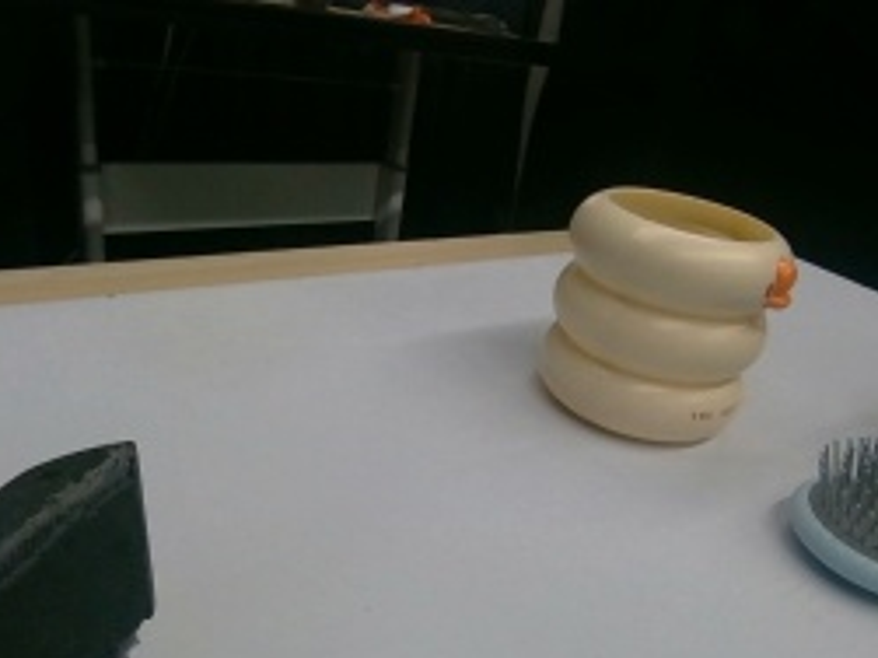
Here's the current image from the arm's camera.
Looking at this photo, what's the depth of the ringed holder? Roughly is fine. 0.33 metres
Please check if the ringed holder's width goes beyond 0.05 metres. yes
